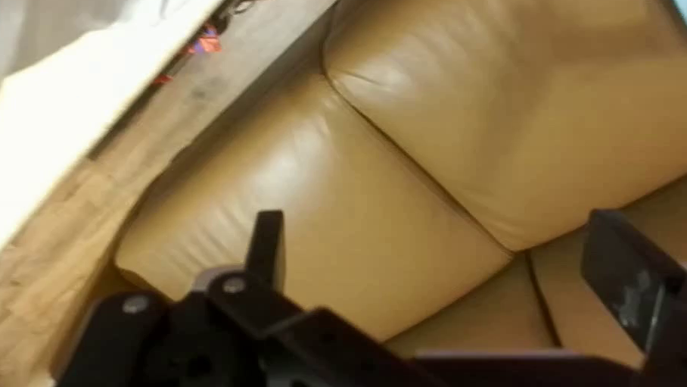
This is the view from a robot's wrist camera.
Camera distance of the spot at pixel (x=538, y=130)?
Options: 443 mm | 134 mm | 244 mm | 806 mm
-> 806 mm
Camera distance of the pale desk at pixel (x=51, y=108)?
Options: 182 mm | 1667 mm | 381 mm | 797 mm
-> 797 mm
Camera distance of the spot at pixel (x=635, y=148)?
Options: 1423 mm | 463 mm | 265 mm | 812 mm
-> 812 mm
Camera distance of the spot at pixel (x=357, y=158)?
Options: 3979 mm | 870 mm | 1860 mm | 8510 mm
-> 870 mm
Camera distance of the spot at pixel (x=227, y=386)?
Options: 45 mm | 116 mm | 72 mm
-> 116 mm
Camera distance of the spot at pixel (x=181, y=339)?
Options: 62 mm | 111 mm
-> 111 mm
